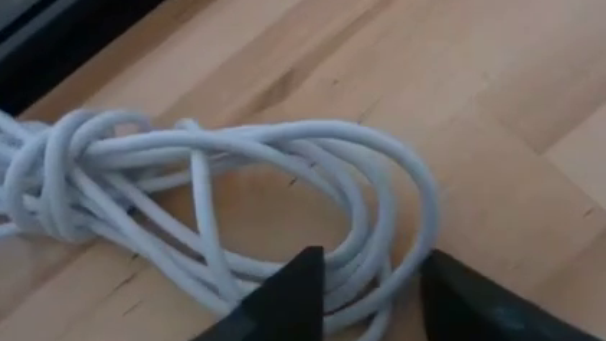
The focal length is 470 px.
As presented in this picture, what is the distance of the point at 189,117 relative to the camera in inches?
5.89

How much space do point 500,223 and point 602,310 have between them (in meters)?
0.028

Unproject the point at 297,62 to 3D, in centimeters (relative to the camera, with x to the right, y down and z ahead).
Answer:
(-0.1, -3.3, 14.5)

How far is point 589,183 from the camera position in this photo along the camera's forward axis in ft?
0.345

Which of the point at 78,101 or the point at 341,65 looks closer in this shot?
the point at 341,65

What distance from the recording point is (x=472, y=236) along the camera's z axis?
0.109 metres

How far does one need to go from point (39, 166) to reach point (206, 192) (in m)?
0.047

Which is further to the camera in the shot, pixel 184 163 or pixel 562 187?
pixel 184 163

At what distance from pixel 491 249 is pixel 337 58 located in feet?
0.235

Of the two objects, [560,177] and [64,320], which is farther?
[64,320]

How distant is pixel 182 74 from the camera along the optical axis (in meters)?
0.158

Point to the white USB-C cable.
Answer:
[161,190]

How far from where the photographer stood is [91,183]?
0.118m

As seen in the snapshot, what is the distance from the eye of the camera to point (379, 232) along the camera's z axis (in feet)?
0.340

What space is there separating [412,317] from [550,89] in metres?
0.069

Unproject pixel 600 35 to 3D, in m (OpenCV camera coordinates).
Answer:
(0.079, -0.036, 0.119)

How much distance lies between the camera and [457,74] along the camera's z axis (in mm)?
127

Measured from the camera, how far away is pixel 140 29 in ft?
0.565
